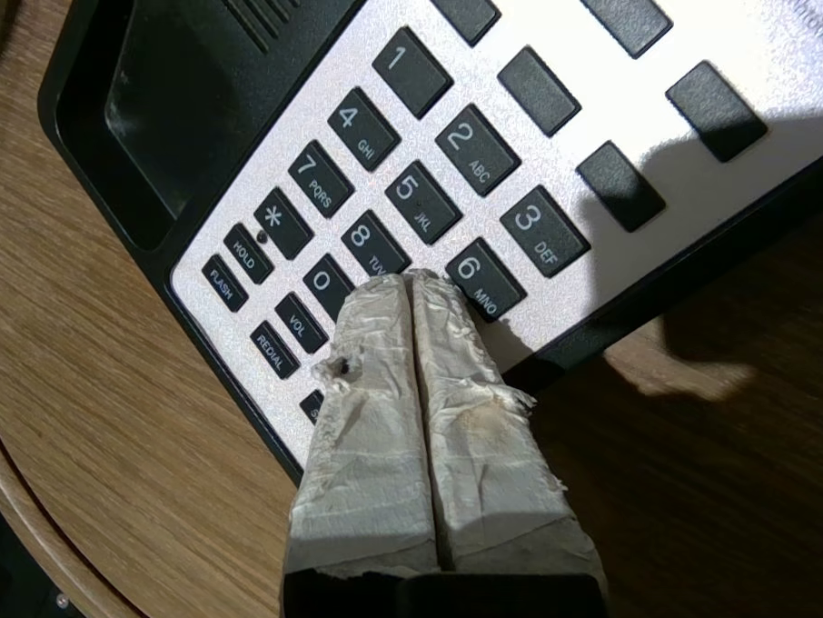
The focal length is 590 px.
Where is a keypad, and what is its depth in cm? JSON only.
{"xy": [463, 154], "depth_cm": 10.7}
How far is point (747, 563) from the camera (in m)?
0.139
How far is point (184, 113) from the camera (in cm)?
14.8
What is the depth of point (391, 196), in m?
0.117
